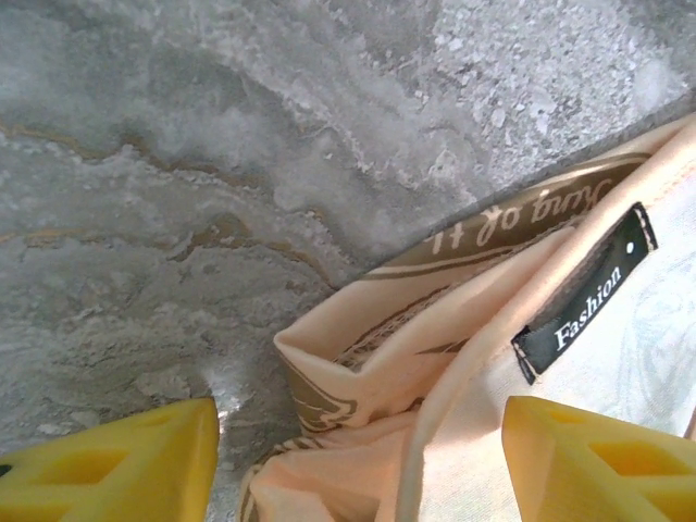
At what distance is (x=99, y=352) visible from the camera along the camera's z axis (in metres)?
0.080

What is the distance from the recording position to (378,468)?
0.282 feet

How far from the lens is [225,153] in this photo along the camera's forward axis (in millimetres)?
78

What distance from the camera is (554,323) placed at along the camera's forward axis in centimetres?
9.9

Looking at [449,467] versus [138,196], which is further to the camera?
[449,467]

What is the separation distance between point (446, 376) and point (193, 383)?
0.053 meters

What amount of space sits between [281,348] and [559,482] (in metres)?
0.055

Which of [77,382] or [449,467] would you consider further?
[449,467]

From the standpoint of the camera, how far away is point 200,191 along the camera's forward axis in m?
0.078

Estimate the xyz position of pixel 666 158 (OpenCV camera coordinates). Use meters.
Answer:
(0.079, -0.026, 0.106)

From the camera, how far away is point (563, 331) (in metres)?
0.101

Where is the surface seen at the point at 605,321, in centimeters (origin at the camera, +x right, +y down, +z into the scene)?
(6.7, 1.6, 11.2)

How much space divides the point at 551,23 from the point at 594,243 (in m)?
0.050

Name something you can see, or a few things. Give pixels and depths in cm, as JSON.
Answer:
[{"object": "dark neck label", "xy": [587, 294], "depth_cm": 10.0}, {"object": "bunched shoulder cloth", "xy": [435, 360], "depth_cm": 9.2}]

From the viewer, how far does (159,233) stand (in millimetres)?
78

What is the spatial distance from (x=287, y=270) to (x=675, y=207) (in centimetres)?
10.2

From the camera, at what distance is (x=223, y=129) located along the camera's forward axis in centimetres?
7.7
